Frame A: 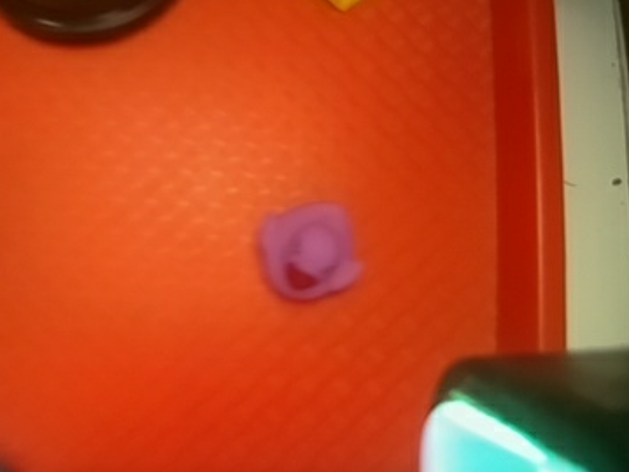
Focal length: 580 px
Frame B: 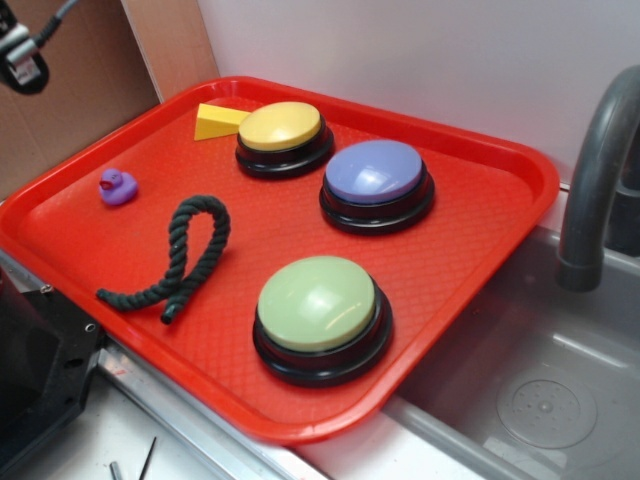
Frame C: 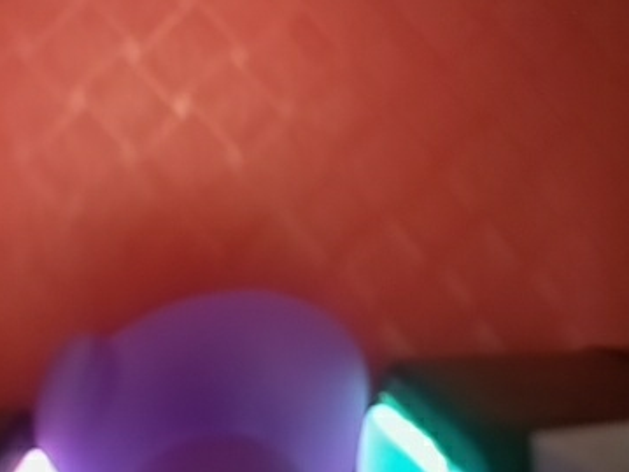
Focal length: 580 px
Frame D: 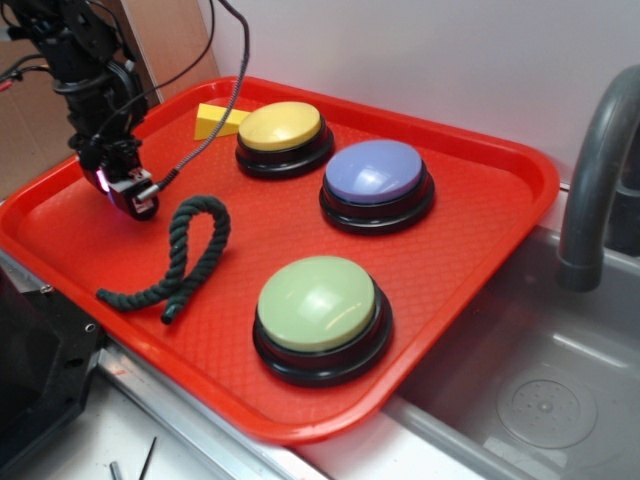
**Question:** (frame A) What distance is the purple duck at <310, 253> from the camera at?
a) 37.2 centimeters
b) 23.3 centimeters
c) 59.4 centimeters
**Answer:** b

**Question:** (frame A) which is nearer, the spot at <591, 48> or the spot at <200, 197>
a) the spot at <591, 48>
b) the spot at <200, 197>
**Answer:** b

